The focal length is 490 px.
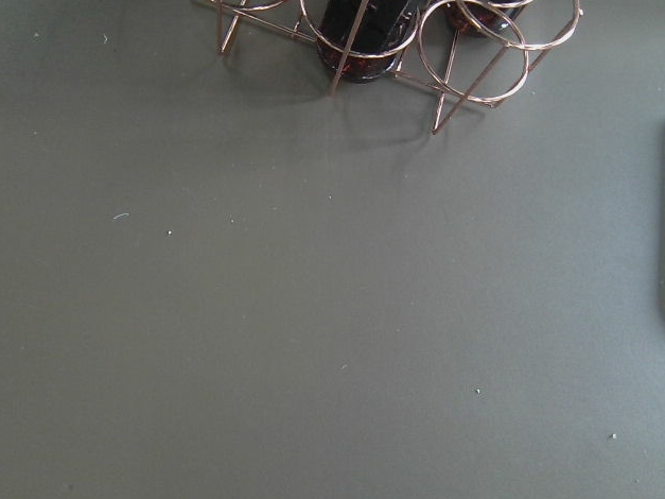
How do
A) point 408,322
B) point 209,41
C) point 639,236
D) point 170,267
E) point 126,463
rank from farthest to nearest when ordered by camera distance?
point 639,236 → point 209,41 → point 408,322 → point 170,267 → point 126,463

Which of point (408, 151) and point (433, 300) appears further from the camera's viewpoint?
point (408, 151)

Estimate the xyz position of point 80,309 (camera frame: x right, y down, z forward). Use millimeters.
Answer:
(-161, 38, 315)

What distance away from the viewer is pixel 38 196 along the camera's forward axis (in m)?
0.327

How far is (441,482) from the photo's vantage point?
335mm

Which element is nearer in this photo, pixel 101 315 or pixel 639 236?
pixel 101 315

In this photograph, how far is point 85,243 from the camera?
1.069 ft

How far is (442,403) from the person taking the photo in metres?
0.348

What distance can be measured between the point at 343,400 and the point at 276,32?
287 millimetres

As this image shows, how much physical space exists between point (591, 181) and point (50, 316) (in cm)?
42.6

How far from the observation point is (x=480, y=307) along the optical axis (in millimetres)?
372

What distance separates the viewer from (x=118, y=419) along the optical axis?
30.4cm

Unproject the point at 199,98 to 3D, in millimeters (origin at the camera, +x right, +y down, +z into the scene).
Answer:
(-98, -112, 367)

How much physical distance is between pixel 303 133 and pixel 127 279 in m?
0.165

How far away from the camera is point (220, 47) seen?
381 millimetres

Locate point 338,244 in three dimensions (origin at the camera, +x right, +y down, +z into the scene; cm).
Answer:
(0.5, -0.4, 36.1)

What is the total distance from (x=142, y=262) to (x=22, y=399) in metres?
0.107

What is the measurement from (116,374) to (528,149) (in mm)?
359

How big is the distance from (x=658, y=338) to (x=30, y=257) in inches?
18.49

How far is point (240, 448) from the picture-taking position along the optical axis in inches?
12.39

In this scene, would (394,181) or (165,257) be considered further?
(394,181)

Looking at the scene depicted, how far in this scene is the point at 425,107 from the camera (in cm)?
40.6

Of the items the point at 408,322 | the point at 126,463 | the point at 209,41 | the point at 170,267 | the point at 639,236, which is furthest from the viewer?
the point at 639,236
